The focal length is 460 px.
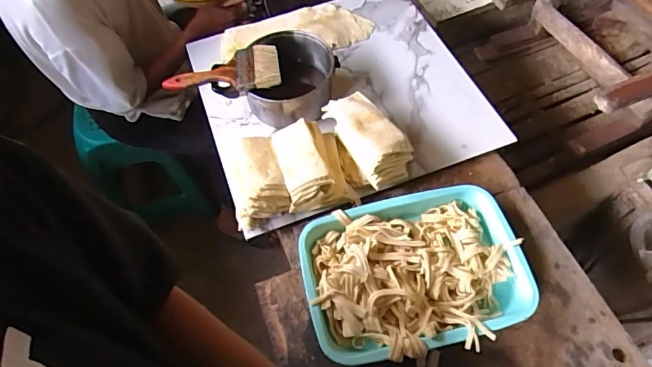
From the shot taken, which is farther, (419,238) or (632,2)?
(632,2)

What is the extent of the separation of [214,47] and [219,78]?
8.50 inches

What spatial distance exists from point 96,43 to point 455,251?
2.439ft

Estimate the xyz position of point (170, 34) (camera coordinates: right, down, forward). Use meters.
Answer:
(-0.377, -0.363, 1.121)

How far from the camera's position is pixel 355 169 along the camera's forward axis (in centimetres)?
75.2

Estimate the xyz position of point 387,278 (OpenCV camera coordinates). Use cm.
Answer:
(8.3, 13.0, 62.8)

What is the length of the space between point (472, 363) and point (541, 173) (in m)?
0.734

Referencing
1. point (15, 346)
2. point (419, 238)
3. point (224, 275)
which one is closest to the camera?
point (15, 346)

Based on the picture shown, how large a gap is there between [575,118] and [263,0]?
890 mm

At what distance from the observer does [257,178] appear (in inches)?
27.32

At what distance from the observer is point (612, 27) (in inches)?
55.12

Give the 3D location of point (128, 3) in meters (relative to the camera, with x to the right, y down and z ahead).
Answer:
(-0.422, -0.384, 0.982)

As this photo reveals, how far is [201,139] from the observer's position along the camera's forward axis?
1.182 meters

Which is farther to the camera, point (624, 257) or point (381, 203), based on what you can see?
point (624, 257)

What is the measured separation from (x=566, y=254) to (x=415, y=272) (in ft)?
0.814

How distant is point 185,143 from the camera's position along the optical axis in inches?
47.39

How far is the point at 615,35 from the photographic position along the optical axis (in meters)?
1.411

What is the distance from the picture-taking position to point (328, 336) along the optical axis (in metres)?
0.630

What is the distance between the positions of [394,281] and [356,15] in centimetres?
60.3

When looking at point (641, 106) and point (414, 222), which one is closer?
point (414, 222)

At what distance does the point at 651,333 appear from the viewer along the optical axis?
0.995m

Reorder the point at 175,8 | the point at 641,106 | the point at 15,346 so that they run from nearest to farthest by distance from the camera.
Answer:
1. the point at 15,346
2. the point at 641,106
3. the point at 175,8

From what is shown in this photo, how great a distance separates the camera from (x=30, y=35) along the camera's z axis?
0.845 m
